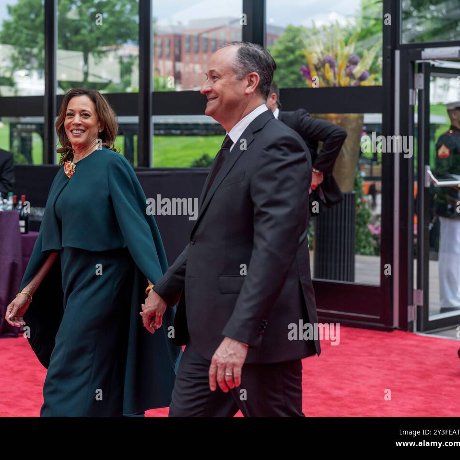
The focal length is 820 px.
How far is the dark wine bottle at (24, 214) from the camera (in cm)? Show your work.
Edges: (24, 194), (23, 233)
Actual size: about 31.1 cm
Size in pixels = sqrt((24 - 23)^2 + (233 - 194)^2) = 39 px
Depth = focal length * actual size / size in pixels = 820 * 31.1 / 39 = 653.9 cm
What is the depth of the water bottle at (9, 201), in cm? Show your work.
Edges: (9, 192), (8, 210)
Actual size: about 14.9 cm
Size in pixels = sqrt((9 - 8)^2 + (210 - 192)^2) = 18 px
Depth = focal length * actual size / size in pixels = 820 * 14.9 / 18 = 678.8 cm
